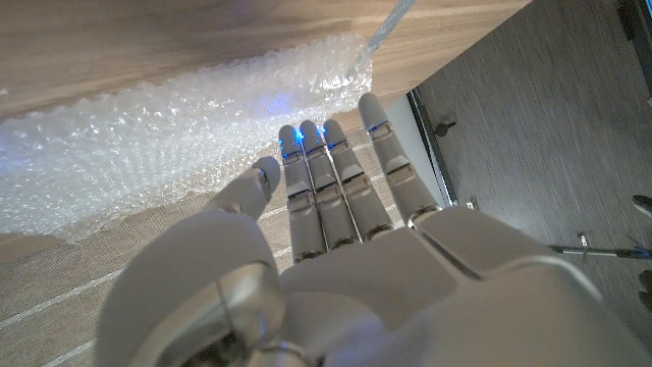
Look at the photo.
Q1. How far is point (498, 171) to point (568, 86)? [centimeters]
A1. 49.6 centimeters

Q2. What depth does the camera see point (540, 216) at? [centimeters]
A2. 126.8 centimeters

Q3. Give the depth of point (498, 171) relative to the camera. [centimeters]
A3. 141.0 centimeters

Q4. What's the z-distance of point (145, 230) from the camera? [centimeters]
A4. 53.5 centimeters

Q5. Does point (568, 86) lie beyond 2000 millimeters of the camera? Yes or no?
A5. No

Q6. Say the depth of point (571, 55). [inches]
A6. 40.0 inches

